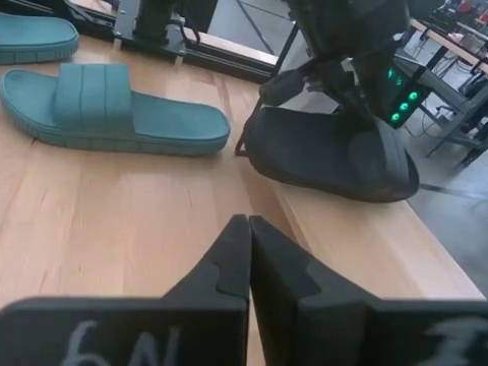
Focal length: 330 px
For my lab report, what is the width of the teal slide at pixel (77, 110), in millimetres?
98
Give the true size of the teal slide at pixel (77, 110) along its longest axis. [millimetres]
251
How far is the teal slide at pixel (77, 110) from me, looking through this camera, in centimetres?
33
